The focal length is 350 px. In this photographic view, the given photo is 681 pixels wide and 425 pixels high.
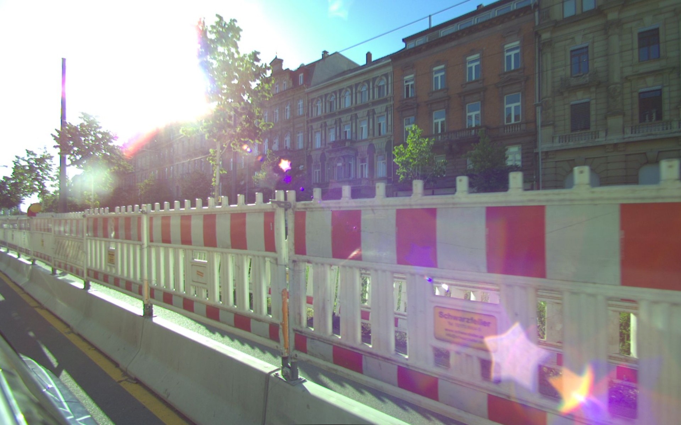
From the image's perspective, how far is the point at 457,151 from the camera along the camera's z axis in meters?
28.5

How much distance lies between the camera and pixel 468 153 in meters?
23.4

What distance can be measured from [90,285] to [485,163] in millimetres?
21092

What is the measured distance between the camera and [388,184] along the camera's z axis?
33.6 meters

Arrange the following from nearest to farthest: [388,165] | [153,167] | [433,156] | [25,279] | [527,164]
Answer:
[25,279], [433,156], [527,164], [388,165], [153,167]

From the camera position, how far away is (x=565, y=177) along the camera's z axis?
2413cm

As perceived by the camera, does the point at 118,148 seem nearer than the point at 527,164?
Yes

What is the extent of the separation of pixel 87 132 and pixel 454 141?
24.0 metres

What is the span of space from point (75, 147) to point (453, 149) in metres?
24.4

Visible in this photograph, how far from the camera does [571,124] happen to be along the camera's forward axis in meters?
24.1

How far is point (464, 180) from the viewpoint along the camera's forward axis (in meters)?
23.6

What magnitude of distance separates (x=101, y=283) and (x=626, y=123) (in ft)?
92.6

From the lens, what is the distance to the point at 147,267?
891 centimetres

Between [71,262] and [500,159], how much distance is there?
932 inches

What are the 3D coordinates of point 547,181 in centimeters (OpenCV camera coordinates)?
(1478, -205, 2460)

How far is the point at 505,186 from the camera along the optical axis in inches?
895

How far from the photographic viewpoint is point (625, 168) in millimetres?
21818

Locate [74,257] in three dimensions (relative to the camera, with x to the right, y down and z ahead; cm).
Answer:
(-396, 69, 537)

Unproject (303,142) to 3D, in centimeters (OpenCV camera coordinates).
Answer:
(-383, -789, 4194)

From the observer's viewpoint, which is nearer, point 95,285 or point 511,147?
point 95,285

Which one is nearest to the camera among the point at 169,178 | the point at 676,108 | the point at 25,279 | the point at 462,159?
the point at 25,279

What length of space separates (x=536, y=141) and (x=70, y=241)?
2762 cm

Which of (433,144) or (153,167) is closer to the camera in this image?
(433,144)
